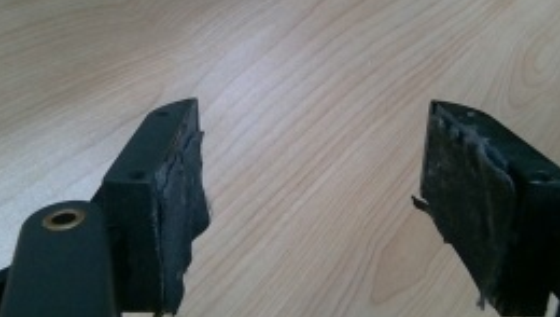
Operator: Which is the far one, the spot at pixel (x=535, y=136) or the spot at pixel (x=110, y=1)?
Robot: The spot at pixel (x=535, y=136) is deeper.
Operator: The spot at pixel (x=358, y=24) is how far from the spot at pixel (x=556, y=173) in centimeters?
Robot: 21.9 cm or so.
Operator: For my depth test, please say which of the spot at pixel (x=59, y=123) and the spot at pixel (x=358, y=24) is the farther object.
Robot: The spot at pixel (x=358, y=24) is the farther one.
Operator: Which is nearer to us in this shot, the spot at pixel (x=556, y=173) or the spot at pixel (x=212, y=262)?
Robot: The spot at pixel (x=556, y=173) is in front.
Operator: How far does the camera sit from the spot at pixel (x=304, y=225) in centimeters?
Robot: It's about 20.9 cm away.
